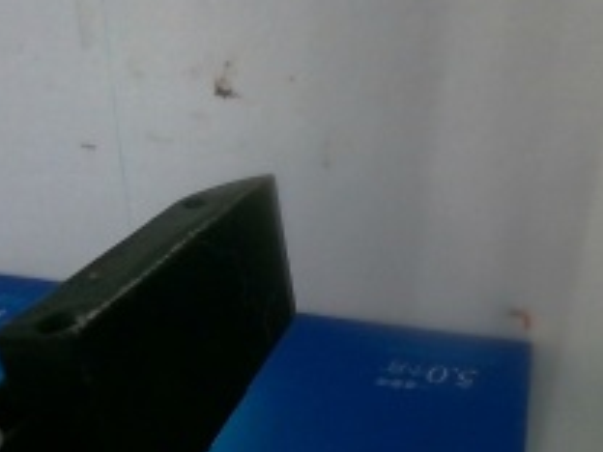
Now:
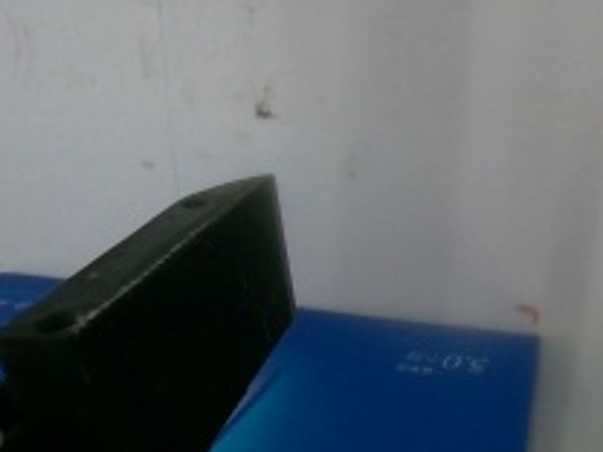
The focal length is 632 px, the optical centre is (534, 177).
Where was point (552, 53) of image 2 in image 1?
[555, 34]
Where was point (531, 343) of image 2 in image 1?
[523, 349]
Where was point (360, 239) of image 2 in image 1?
[334, 234]
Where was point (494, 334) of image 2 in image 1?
[480, 340]
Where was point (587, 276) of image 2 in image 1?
[583, 280]
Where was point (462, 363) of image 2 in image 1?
[449, 376]
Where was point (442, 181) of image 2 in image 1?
[427, 173]
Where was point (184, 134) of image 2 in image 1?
[130, 112]
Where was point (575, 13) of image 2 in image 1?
out of view
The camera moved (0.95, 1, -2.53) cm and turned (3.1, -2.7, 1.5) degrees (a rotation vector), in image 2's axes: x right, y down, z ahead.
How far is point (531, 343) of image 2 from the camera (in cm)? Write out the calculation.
Match in image 1: (523, 349)
Lens distortion: small
Without the rotation = (523, 349) rotated by (-3.1, 2.7, -1.5) degrees = (558, 386)
Parallax in y = 386 - 343 = 43 px
Pixels from centre = 386 - 177 = 209 px
Depth = (focal length * move down - pixels from centre * move ahead) / parallax = (632 * 1 - 209 * (-2.53)) / 43 = (632 - (-528.77)) / 43 = 1160.77 / 43 = 27.0 cm
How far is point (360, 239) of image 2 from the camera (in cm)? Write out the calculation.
Match in image 1: (334, 234)
Lens distortion: small
Without the rotation = (334, 234) rotated by (-3.1, 2.7, -1.5) degrees = (367, 272)
Parallax in y = 272 - 239 = 33 px
Pixels from centre = 272 - 177 = 95 px
Depth = (focal length * move down - pixels from centre * move ahead) / parallax = (632 * 1 - 95 * (-2.53)) / 33 = (632 - (-240.35)) / 33 = 872.35 / 33 = 26.4 cm
